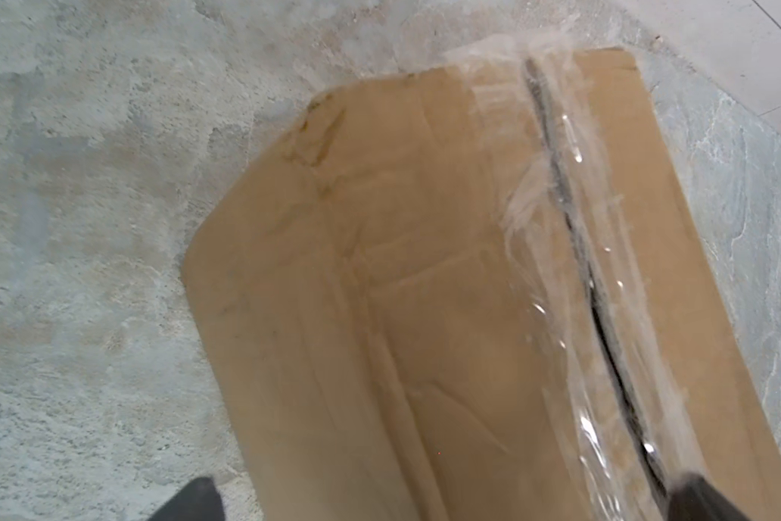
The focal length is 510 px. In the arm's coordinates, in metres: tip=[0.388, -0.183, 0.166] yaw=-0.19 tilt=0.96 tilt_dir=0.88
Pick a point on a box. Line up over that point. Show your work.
Box: at (465, 328)
Going straight down, the gripper lands at: (241, 452)
Error right in the image ≈ 0.005 m
Error up in the image ≈ 0.031 m
Image right, in the arm's axes = (cos(yaw), sin(yaw)) = (cos(-0.19), sin(-0.19)) = (0.982, -0.189)
Image up, in the arm's axes = (-sin(yaw), cos(yaw)) = (0.189, 0.982)
Move = error right × image right + error up × image up = 0.005 × (0.982, -0.189) + 0.031 × (0.189, 0.982) = (0.011, 0.029) m
New position = tip + move = (0.388, -0.183) + (0.011, 0.029) = (0.399, -0.154) m
Length of the move = √(0.011² + 0.029²) = 0.031 m
Already lined up (within 0.02 m)? 0.031 ≥ 0.02, so no
